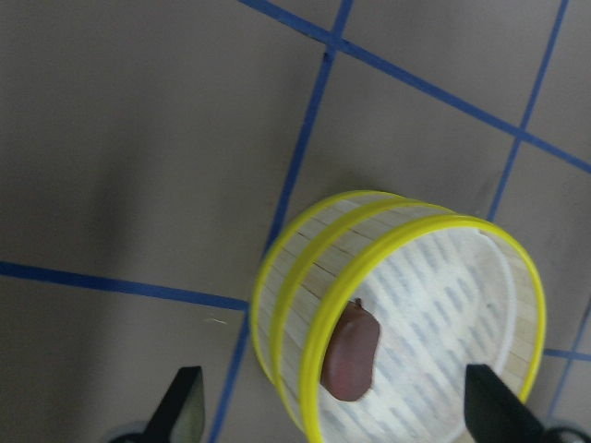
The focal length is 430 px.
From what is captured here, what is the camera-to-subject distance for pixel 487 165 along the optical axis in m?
0.456

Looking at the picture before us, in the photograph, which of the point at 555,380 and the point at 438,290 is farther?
the point at 555,380

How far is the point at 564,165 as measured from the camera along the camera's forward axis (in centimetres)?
50.5

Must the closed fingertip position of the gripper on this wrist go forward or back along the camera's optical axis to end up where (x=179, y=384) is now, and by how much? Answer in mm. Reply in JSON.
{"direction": "back", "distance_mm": 28}

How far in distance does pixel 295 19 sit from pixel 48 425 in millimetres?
377

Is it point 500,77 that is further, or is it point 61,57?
point 500,77

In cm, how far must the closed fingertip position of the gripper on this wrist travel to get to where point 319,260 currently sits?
14.8

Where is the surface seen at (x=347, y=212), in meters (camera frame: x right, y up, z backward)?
(0.038, 0.006, -0.337)

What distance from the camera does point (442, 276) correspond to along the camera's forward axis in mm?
345

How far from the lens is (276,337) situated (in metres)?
0.317

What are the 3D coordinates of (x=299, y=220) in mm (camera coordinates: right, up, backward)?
(0, 1, -369)

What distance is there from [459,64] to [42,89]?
1.178 feet

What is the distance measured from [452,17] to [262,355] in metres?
0.355

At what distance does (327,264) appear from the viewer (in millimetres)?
297

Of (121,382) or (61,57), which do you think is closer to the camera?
(61,57)

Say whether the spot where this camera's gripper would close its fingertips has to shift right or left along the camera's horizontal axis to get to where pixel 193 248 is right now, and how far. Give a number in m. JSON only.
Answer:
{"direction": "left", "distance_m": 0.099}

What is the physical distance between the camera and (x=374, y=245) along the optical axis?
281 millimetres

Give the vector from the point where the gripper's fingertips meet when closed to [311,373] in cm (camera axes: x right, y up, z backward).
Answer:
(-0.4, -3.9, -11.2)

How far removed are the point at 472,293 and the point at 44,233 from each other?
1.110 feet

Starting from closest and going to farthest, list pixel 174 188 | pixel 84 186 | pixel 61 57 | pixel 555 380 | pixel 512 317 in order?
pixel 61 57
pixel 84 186
pixel 174 188
pixel 512 317
pixel 555 380

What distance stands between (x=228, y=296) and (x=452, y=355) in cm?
20.0

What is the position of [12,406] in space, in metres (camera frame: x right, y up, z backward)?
(-0.217, -0.141, -0.320)

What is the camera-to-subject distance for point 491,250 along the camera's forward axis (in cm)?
34.7

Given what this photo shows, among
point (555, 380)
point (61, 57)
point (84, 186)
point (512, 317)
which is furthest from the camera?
point (555, 380)

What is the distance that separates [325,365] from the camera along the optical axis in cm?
28.1

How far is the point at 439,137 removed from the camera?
0.424 metres

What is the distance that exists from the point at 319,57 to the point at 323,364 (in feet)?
0.799
